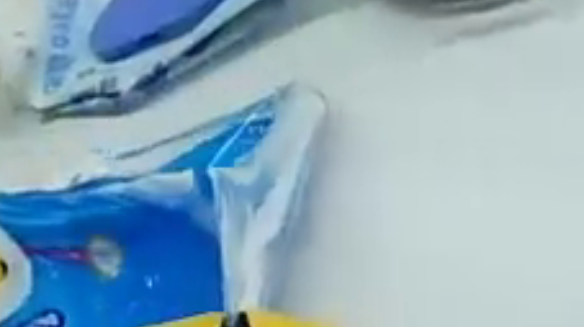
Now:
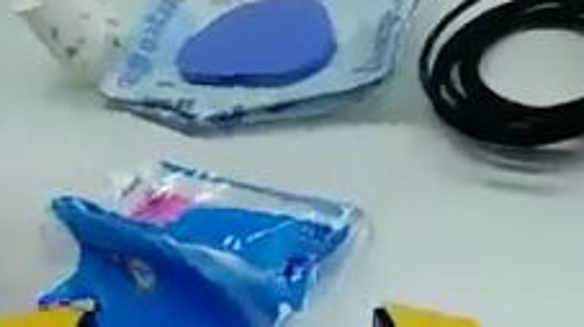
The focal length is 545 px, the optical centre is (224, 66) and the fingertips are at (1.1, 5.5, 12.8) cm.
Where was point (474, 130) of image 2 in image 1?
out of view
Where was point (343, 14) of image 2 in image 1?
out of view
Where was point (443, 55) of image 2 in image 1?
out of view
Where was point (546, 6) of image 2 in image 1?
out of view
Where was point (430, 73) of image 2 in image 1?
out of view
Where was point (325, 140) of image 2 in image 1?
[259, 60]
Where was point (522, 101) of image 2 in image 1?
out of view
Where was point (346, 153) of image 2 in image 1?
[285, 65]
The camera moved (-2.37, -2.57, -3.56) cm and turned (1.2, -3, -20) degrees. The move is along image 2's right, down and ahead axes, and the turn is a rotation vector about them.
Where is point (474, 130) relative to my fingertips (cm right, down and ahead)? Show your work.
Same point in image 1: out of view, so can't triangulate
Estimated depth ≈ 20.7 cm
Right of the camera ≈ 10.3 cm
Down from the camera ≈ 2.6 cm
From the fingertips = (right, down, depth) - fingertips = (10.3, 2.6, 20.7) - (1.1, 5.5, 12.8) = (9.2, -2.9, 7.9) cm
Would closing now pinch that exact spot? no
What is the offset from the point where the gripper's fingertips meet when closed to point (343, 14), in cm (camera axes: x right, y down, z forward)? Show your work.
Same point in image 1: out of view, so can't triangulate
Estimated depth ≈ 31.0 cm
Right of the camera = (x - centre x) × depth / focal length = (343 - 224) × 31.0 / 545 = 6.8 cm
Down from the camera = (y - centre y) × depth / focal length = (14 - 66) × 31.0 / 545 = -3.0 cm
From the fingertips = (right, down, depth) - fingertips = (6.8, -3.0, 31.0) - (1.1, 5.5, 12.8) = (5.7, -8.5, 18.2) cm
Would closing now pinch that exact spot? no
